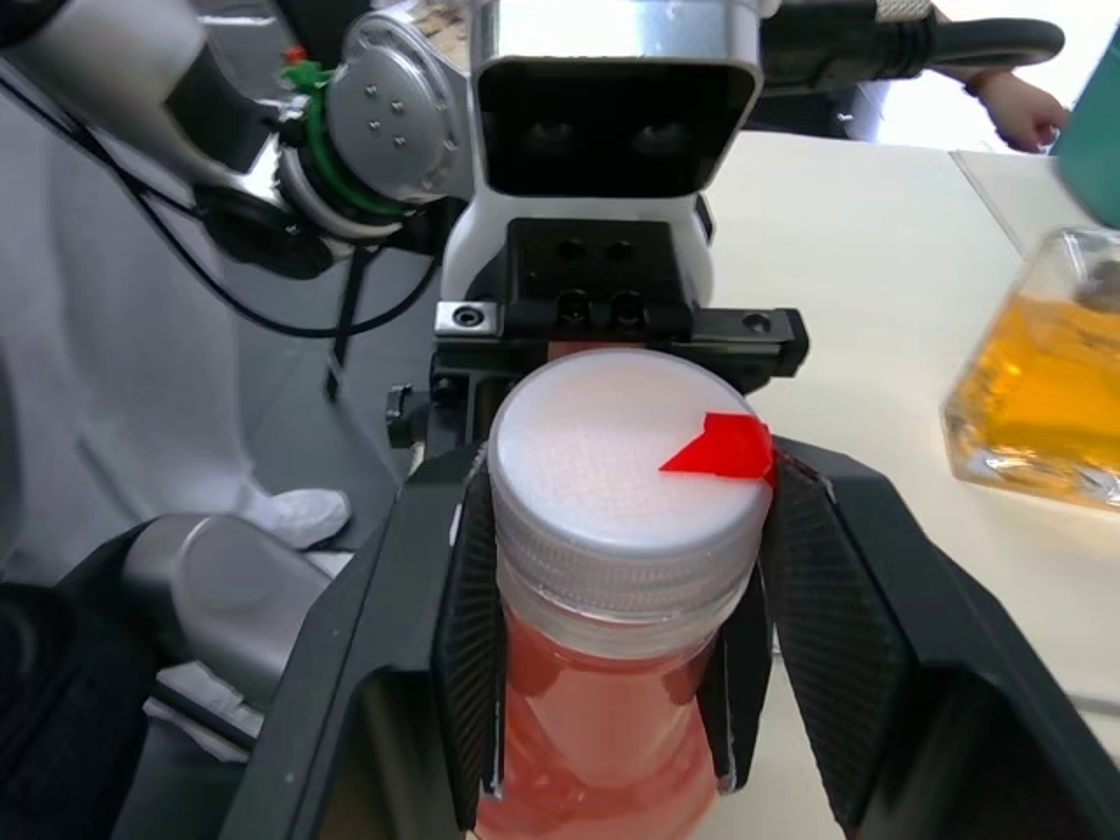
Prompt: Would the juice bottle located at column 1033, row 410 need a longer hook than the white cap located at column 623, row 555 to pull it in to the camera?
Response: yes

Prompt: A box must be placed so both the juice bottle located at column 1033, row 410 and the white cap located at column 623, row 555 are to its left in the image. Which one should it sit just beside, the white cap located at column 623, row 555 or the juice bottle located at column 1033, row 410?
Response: the juice bottle

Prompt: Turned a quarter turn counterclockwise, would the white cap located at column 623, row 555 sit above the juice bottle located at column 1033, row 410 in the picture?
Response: no

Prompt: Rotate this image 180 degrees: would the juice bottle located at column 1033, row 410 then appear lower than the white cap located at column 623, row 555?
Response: yes

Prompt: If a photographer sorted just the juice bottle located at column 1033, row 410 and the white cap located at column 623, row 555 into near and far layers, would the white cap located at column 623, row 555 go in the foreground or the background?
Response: the foreground

